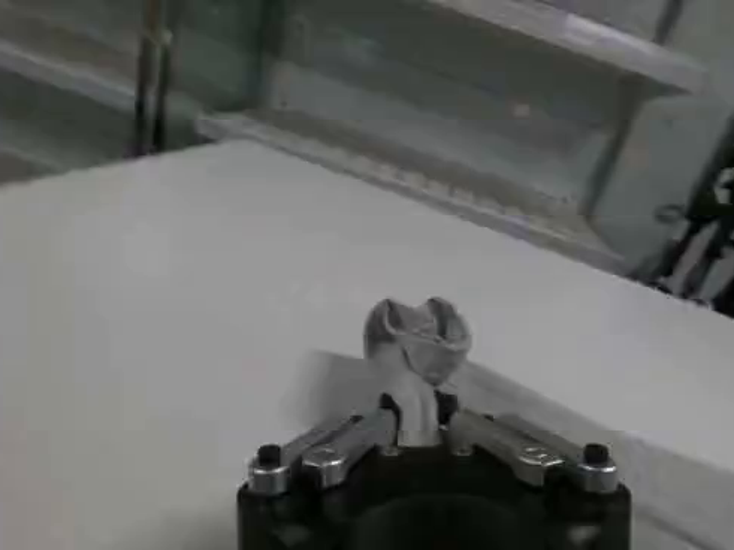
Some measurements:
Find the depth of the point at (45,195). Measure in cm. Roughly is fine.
Approx. 38 cm

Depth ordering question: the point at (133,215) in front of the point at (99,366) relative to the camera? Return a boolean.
False

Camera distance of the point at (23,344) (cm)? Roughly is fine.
Approx. 24 cm

